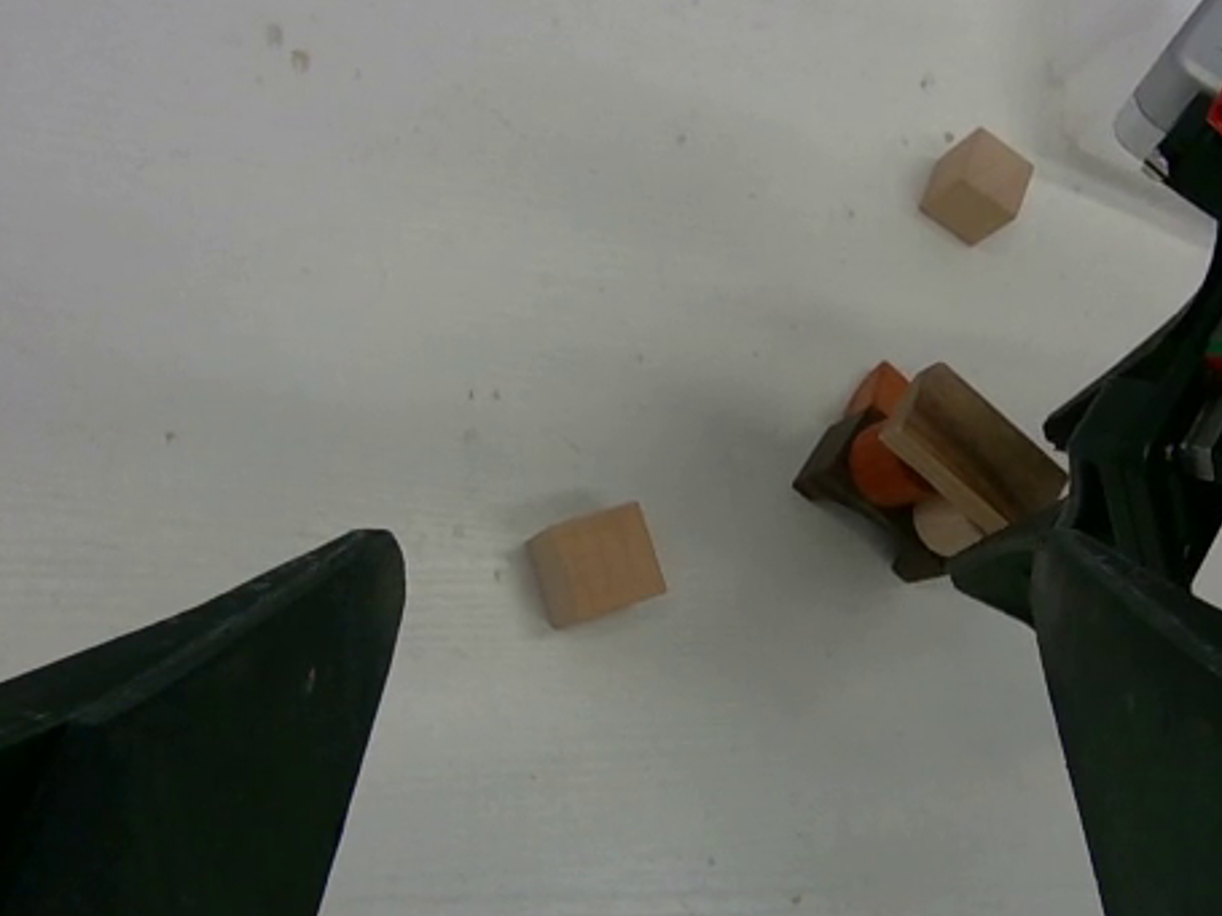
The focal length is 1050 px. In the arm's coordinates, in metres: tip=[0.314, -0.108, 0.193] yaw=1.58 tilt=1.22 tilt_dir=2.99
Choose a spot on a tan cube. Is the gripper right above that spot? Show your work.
Tan cube: at (976, 186)
Going straight down, the gripper lands at: (468, 713)
Error right in the image ≈ 0.175 m
Error up in the image ≈ 0.208 m
Image right, in the arm's axes = (cos(yaw), sin(yaw)) = (cos(1.58), sin(1.58)) = (-0.009, 1.000)
Image up, in the arm's axes = (-sin(yaw), cos(yaw)) = (-1.000, -0.009)
Move = error right × image right + error up × image up = 0.175 × (-0.009, 1.000) + 0.208 × (-1.000, -0.009) = (-0.210, 0.173) m
New position = tip + move = (0.314, -0.108) + (-0.210, 0.173) = (0.104, 0.065) m
Length of the move = √((-0.210)² + 0.173²) = 0.272 m
Lined up (within 0.02 m)? 0.272 ≥ 0.02, so no
